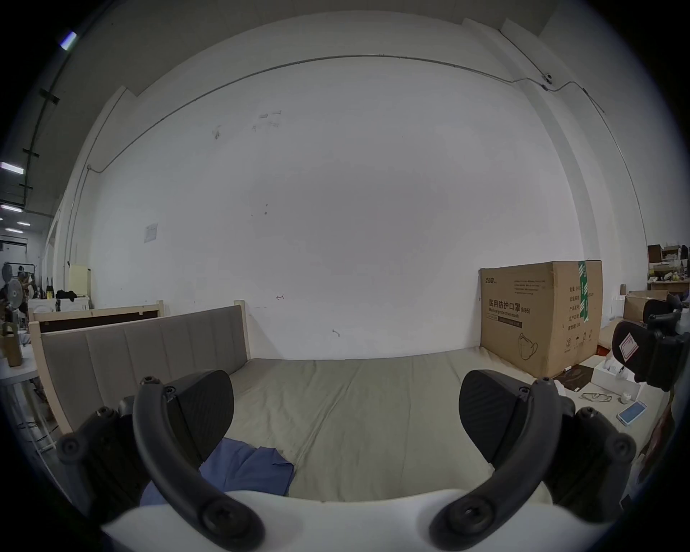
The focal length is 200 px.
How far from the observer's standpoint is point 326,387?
805 mm

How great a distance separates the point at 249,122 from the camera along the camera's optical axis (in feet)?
4.167

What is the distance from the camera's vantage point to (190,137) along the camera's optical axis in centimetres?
132.1

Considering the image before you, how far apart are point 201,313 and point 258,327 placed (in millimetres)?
447

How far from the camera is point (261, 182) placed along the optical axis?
123.7 cm

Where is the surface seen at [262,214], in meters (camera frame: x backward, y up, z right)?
(-1.227, 0.411, -0.537)

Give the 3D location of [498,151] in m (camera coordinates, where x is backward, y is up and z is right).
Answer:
(-1.107, 0.993, 1.207)

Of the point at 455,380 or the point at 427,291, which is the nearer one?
the point at 455,380

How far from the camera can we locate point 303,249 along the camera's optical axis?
1202 millimetres

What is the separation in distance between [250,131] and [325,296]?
144.9 centimetres

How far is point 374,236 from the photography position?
117.7cm

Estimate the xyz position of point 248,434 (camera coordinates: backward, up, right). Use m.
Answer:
(-0.458, -0.483, -0.295)

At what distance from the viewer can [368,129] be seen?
119.7 cm

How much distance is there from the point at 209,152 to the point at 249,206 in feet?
2.551

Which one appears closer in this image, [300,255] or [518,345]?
[518,345]

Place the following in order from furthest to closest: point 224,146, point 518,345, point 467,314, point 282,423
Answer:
point 224,146 > point 467,314 > point 518,345 > point 282,423

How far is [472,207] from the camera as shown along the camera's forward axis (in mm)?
1132

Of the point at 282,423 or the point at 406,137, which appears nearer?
the point at 282,423

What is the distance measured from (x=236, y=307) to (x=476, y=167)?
73.27 inches

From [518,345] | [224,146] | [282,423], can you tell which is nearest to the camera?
[282,423]

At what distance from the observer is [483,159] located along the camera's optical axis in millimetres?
1123

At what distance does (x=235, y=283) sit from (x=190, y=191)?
941 millimetres

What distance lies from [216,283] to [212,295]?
3.70 inches
